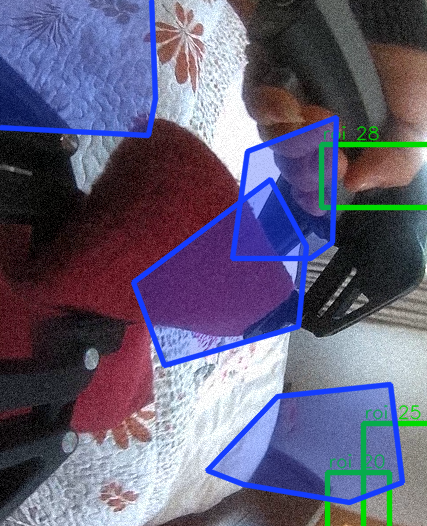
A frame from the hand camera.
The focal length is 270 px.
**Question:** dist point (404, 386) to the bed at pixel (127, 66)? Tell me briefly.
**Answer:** A straight line from point (404, 386) to the bed at pixel (127, 66) would be 1.860 m long.

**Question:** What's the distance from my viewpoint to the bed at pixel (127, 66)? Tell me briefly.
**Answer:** In camera coordinates, the bed at pixel (127, 66) has a depth of 0.286 m.

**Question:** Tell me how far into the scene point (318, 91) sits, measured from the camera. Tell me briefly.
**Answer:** The distance between the lens and point (318, 91) is 0.070 m.

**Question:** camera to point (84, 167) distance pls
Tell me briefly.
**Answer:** Seen from the camera, point (84, 167) lies at a depth of 0.259 m.

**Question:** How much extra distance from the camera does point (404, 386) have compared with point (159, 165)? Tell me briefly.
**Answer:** Seen from the camera, point (404, 386) lies further off than point (159, 165) by about 1.163 m.

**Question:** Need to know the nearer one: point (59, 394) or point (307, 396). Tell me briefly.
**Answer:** Of point (59, 394) and point (307, 396), the camera is closer to point (59, 394).

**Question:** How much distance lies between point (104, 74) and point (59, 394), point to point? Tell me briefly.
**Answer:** Measured in 3D, the distance from point (104, 74) to point (59, 394) is 0.368 m.

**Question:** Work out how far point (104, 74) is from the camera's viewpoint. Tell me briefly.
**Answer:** Point (104, 74) lies at roughly 0.272 m from the camera.

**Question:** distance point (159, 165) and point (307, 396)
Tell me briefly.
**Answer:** The 3D distance between point (159, 165) and point (307, 396) comes to 1.941 m.

